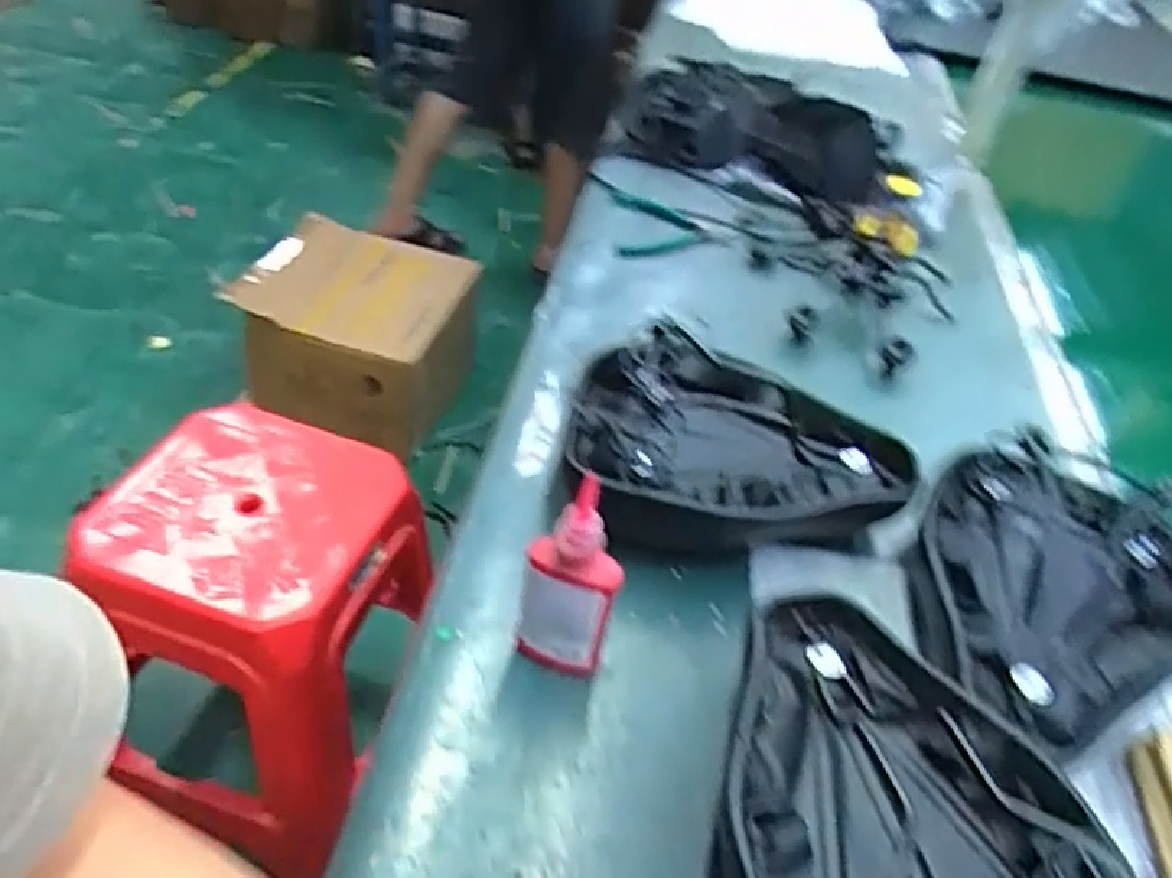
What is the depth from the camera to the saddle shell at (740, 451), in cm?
66.6
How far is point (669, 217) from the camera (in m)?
1.038
